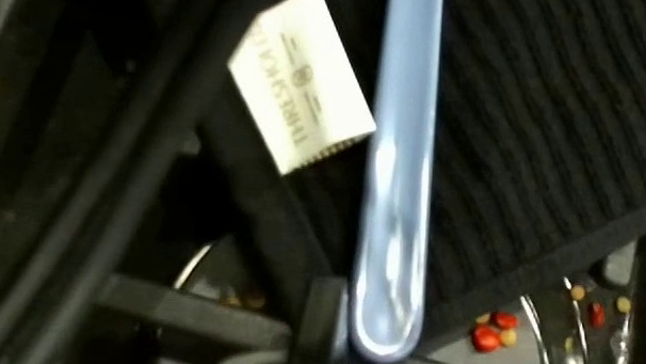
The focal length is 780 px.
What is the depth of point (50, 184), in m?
0.262
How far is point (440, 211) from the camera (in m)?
0.200
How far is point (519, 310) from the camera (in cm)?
24.0
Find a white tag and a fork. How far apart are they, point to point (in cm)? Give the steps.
White tag: at (290, 61), depth: about 20.0 cm
Fork: at (403, 235), depth: about 19.3 cm
Difference in the image plane: about 5.3 cm
Depth difference = 20.0 - 19.3 = 0.7 cm
Total distance = sqrt(difference in the image plane^2 + depth difference^2) = sqrt(5.3^2 + 0.7^2) = 5.3 cm
